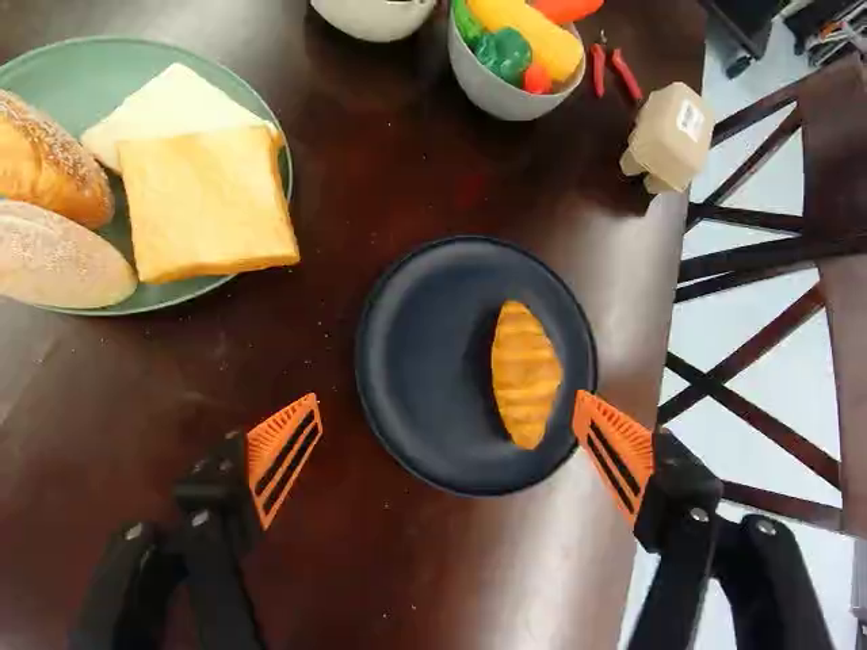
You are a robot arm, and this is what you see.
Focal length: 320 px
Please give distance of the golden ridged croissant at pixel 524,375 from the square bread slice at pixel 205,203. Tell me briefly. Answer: About 11.8 in, straight-line.
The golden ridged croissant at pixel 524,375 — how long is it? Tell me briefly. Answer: Somewhere around 5.4 in.
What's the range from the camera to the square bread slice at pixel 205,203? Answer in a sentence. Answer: The camera is 9.7 in from the square bread slice at pixel 205,203.
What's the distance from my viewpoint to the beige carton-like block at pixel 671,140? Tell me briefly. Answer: About 15.7 in.
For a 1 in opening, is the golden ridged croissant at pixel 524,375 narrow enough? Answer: no
